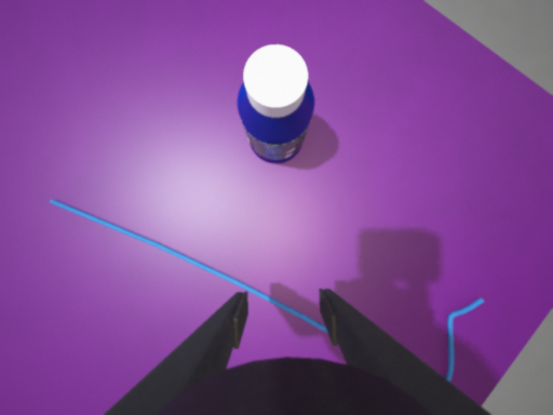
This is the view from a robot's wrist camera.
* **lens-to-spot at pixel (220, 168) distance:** 21.5 centimeters
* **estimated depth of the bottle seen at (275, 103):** 12.4 centimeters
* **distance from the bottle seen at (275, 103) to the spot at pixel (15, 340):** 27.2 centimeters
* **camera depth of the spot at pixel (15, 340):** 20.9 centimeters
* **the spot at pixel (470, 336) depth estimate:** 20.9 centimeters
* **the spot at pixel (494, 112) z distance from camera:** 21.7 centimeters
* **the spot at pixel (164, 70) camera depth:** 21.9 centimeters
